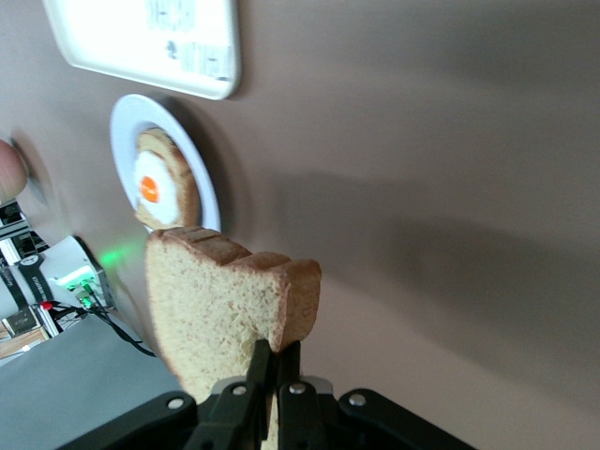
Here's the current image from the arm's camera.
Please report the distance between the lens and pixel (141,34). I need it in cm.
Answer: 39.9 centimeters.
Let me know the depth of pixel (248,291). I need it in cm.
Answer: 15.6 centimeters.
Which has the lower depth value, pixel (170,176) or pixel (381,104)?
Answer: Pixel (381,104).
